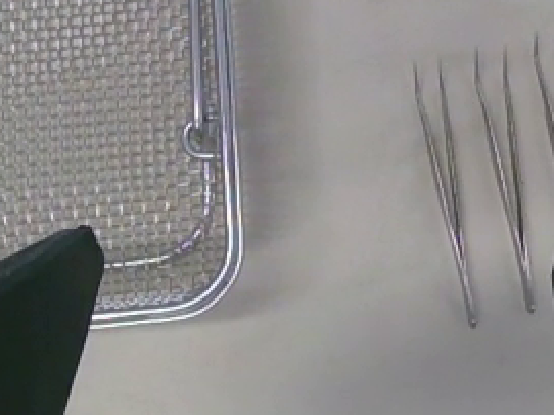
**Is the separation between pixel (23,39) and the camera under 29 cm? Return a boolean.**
False

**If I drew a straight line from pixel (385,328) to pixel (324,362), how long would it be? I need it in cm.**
3 cm

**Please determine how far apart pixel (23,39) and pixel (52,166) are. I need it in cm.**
6 cm

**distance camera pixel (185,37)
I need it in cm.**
37 cm

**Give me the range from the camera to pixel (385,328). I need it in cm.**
35 cm

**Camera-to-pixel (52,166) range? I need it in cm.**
36 cm

